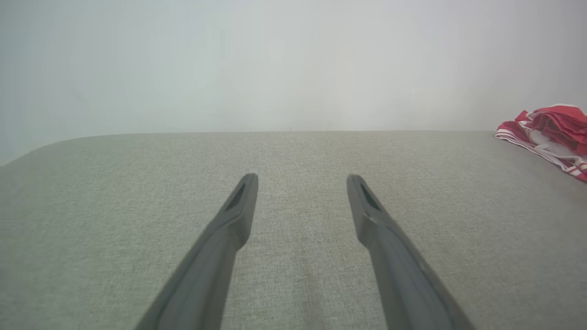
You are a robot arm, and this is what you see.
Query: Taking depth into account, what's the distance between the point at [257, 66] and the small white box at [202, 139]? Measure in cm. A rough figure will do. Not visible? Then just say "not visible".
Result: not visible
Query: Where in the image do you see a pale wall, and how far from the camera (in cm)? Not visible? Then just say "not visible".
Result: [293, 64], 51 cm
Query: How far back from the lens is the point at [239, 144]? Measure in cm. A rough figure will do.
Result: 34
